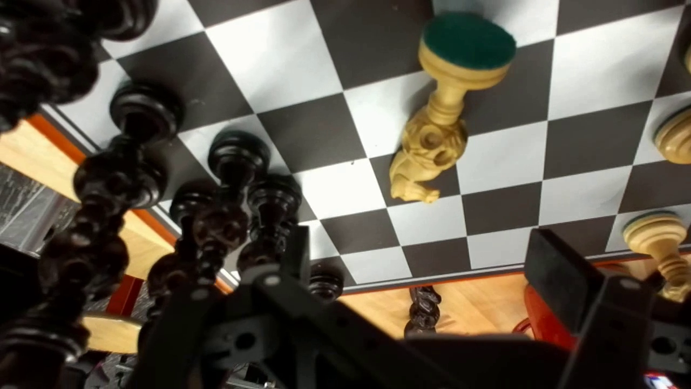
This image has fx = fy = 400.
From the lens, pixel (x=622, y=306) is about 0.097 m away.
Along the camera's viewing axis, pixel (x=618, y=270) is 0.286 m out.
Seen from the camera, pixel (x=100, y=369) lies at a depth of 2.277 m.
Of pixel (x=451, y=296) and pixel (x=107, y=182), nearest the camera position is pixel (x=107, y=182).
Looking at pixel (x=475, y=358) and pixel (x=474, y=49), the camera sits closer to pixel (x=475, y=358).
distance from pixel (x=451, y=296) to pixel (x=107, y=182) is roughly 0.282 m
